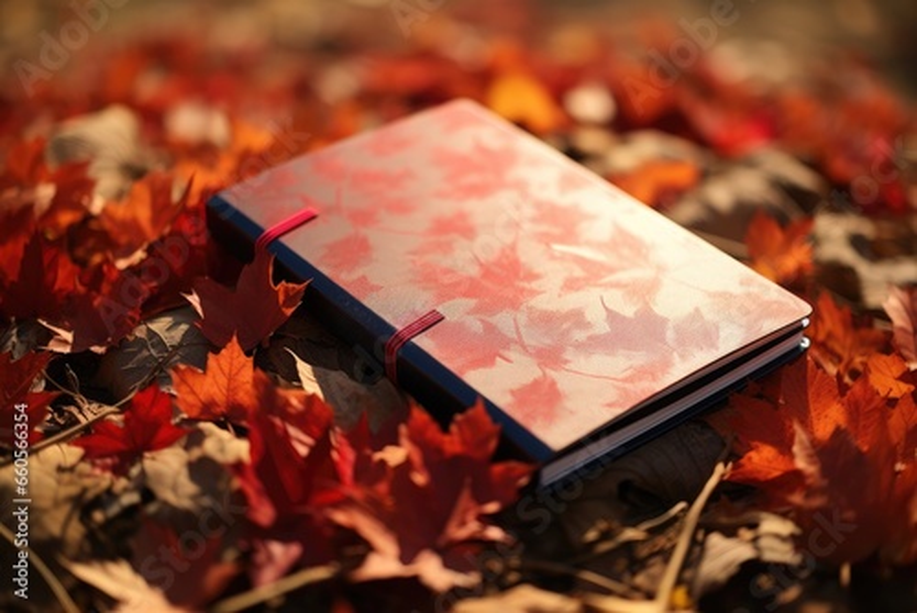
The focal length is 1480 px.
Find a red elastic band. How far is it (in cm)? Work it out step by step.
Pixel: (406, 338)
Edge pixels: (386, 373), (431, 311)
Size in pixels = sqrt((431 - 386)**2 + (373 - 311)**2) = 77 px
Real size ~ 2.9 cm
Distance = focal length * real size / size in pixels = 1480 * 2.9 / 77 = 55.7 cm
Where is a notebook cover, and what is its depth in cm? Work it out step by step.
Pixel: (508, 272)
Edge pixels: (239, 184), (778, 333)
Size in pixels = sqrt((778 - 239)**2 + (333 - 184)**2) = 559 px
Real size ~ 21.8 cm
Distance = focal length * real size / size in pixels = 1480 * 21.8 / 559 = 57.7 cm
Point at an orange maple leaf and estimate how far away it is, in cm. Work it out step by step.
Pixel: (246, 305)
Edge pixels: (200, 323), (307, 283)
Size in pixels = sqrt((307 - 200)**2 + (323 - 283)**2) = 114 px
Real size ~ 4.4 cm
Distance = focal length * real size / size in pixels = 1480 * 4.4 / 114 = 57.1 cm
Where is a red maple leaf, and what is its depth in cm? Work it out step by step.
Pixel: (433, 498)
Edge pixels: (367, 579), (494, 424)
Size in pixels = sqrt((494 - 367)**2 + (579 - 424)**2) = 200 px
Real size ~ 6.8 cm
Distance = focal length * real size / size in pixels = 1480 * 6.8 / 200 = 50.3 cm
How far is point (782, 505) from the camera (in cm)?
52.5
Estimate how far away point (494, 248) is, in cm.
58.8
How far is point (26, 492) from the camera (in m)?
0.521
